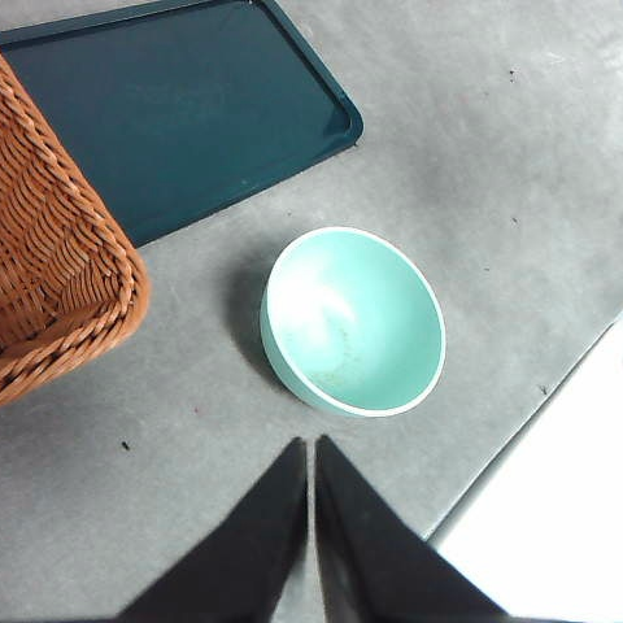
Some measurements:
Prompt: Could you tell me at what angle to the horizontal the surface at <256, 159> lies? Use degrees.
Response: 1

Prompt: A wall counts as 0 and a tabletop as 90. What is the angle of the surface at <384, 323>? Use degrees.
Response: 38

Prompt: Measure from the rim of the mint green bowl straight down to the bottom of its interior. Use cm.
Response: 4.6

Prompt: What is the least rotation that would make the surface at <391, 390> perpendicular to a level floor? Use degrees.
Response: 28

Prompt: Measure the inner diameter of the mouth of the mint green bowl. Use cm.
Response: 11.7

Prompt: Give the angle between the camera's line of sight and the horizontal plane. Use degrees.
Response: 55

